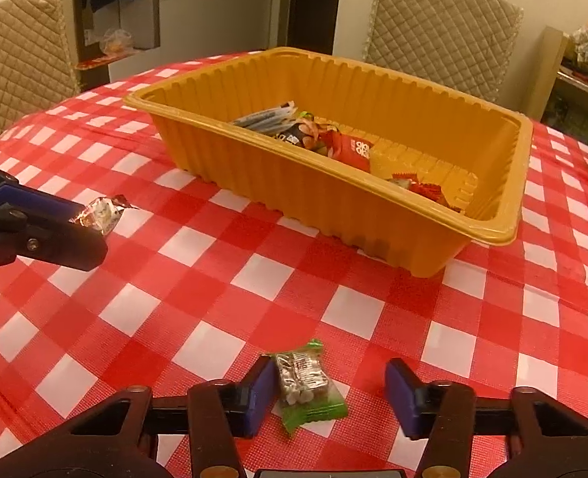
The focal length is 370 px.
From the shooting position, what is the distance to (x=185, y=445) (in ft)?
0.449

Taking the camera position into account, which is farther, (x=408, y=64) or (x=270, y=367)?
(x=408, y=64)

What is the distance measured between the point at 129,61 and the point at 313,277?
223.7 cm

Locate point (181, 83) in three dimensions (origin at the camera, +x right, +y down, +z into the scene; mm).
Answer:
(-94, -129, 285)

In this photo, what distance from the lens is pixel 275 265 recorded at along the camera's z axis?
8.64 inches

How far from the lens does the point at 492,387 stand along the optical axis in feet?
0.526

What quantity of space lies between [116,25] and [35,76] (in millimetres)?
1598

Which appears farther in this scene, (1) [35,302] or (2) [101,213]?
(1) [35,302]

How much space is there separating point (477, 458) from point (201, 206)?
227mm

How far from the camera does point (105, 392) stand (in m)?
0.154

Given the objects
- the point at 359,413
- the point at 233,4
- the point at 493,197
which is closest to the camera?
the point at 359,413

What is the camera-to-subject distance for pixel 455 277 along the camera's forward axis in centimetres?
21.6

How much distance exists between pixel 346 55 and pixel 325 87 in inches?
44.14

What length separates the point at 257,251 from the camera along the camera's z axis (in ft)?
0.747

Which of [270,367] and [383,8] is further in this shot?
[383,8]

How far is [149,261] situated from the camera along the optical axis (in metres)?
0.220

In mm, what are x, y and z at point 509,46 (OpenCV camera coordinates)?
(586, -564, 842)

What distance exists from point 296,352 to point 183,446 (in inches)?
2.57

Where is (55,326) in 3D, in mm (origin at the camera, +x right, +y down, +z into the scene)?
(-137, 45, 180)

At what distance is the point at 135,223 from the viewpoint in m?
0.246

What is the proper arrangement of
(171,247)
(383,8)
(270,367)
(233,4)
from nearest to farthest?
(270,367) → (171,247) → (383,8) → (233,4)

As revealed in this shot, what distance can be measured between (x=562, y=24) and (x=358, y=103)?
109.2cm

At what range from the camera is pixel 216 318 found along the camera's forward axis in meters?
0.191
